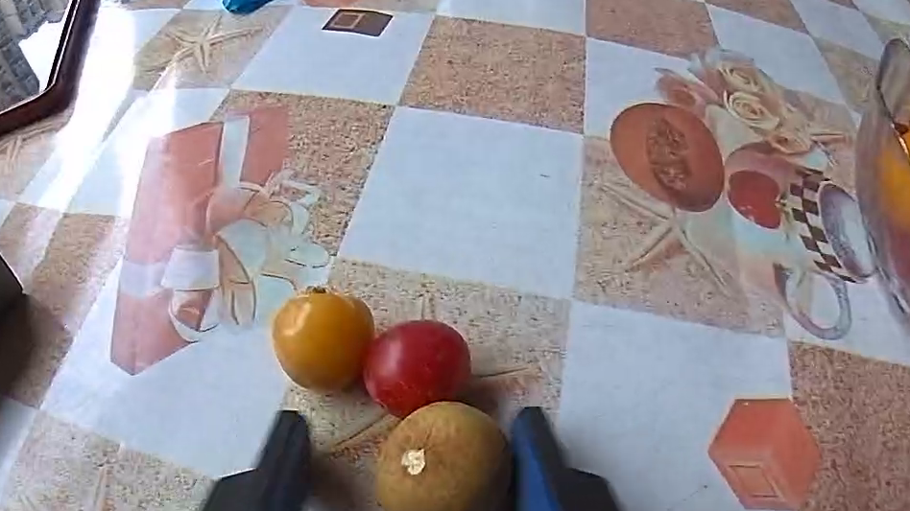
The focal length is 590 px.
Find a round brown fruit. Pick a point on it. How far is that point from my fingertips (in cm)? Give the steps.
Where the fingertips would meet: at (412, 441), depth ≈ 12.9 cm
Round brown fruit: at (445, 470), depth ≈ 10.1 cm
Forward = object depth − fingertip depth = 10.1 − 12.9 = -2.8 cm
Right of the fingertips ≈ 0.6 cm
Down from the fingertips ≈ -0.3 cm
Total distance = √(forward² + right² + down²) = √((-2.8)² + 0.6² + (-0.3)²) = 2.9 cm
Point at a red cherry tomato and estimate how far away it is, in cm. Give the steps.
Pixel: (419, 361)
Edges: (364, 383), (467, 347)
Span in pixels = √((467 − 364)² + (383 − 347)²) = 109 px
Physical span ≈ 2.3 cm
Distance from the camera = focal length × physical span / span in pixels = 590 × 2.3 / 109 = 12.4 cm
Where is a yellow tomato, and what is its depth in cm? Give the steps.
Pixel: (323, 332)
Edges: (308, 387), (332, 291)
Span in pixels = √((332 − 308)² + (387 − 291)²) = 99 px
Physical span ≈ 2.2 cm
Distance from the camera = focal length × physical span / span in pixels = 590 × 2.2 / 99 = 13.1 cm
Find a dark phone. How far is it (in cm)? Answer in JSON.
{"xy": [18, 72], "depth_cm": 21.8}
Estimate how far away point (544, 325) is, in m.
0.144
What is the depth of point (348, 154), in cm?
18.1
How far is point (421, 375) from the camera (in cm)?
11.9
